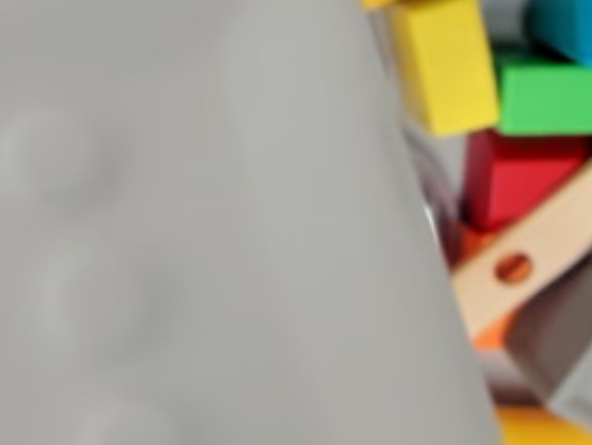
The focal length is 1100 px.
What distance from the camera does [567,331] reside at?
39.2 cm

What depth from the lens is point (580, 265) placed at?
0.408m

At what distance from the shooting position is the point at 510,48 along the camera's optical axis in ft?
1.357

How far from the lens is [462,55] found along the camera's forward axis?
373mm

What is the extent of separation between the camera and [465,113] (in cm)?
37.9

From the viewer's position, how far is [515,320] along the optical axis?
0.423 metres

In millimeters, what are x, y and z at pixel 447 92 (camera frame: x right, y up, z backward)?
(50, 43, -377)

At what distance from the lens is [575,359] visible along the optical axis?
37.9cm

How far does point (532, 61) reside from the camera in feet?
1.271

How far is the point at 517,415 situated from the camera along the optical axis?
435 millimetres
